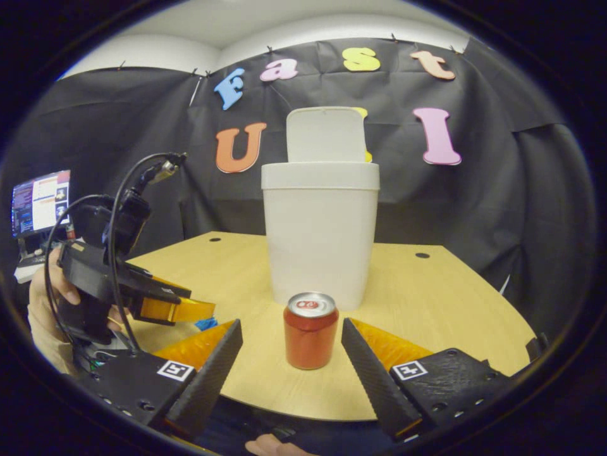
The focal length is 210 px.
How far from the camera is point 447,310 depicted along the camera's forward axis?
309 mm

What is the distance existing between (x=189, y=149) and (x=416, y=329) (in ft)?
4.535

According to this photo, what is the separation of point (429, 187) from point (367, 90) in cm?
57.8

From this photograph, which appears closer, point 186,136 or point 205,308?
point 205,308

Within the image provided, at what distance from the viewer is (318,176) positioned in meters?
0.310

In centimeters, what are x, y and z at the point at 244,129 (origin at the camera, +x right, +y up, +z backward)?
(-30.5, 59.4, -92.2)

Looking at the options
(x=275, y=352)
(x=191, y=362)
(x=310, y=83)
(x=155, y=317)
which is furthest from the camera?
(x=310, y=83)

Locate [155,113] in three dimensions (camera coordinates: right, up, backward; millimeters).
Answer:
(-882, 814, -778)

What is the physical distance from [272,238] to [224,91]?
4.090 feet

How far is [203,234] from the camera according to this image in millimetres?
984

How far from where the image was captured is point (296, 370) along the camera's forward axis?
0.692 ft

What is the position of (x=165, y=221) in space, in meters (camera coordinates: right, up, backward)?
(-0.799, 0.052, -0.983)

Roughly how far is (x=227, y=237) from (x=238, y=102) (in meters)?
0.882

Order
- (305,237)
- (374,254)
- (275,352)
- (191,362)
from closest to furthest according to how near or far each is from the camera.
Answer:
(191,362)
(275,352)
(305,237)
(374,254)

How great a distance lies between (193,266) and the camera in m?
0.560

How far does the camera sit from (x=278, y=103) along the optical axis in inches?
33.48

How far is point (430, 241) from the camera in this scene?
730 mm

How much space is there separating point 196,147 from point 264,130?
456mm

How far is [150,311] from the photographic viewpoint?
180 mm

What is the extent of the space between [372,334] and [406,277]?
0.448 metres

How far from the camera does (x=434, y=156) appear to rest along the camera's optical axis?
63.1 centimetres

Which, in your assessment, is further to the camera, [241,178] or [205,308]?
[241,178]

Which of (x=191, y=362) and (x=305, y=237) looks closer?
(x=191, y=362)
